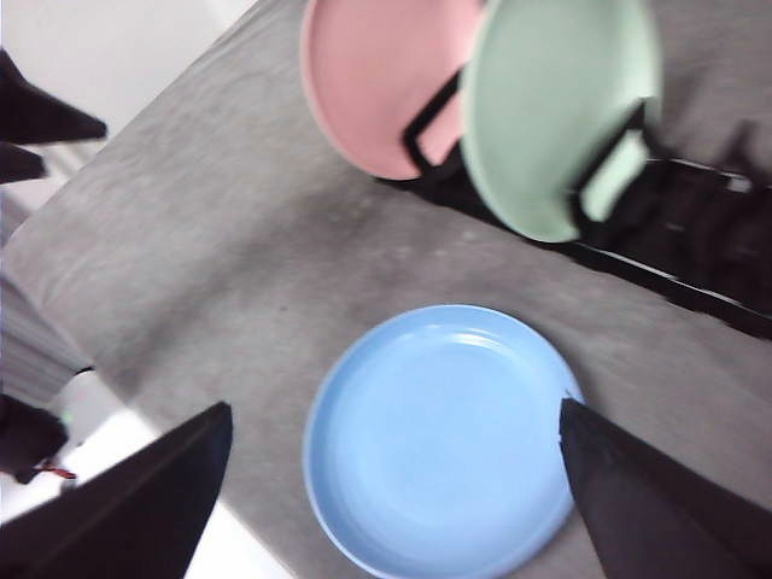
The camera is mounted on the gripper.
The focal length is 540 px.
To be in line with the blue plate seen at [432, 463], the fingertips should slide one inch right.
Before approaching the green plate seen at [556, 75], the arm must first move five inches right and three inches up.
Along where the gripper points, the separation between its tips and the blue plate seen at [432, 463] is eight inches.
The approach-axis offset between the TCP and the green plate seen at [556, 75] is thirteen inches.
In the wrist camera image, the vertical offset of the blue plate seen at [432, 463] from the gripper's pointing line is seven inches down.
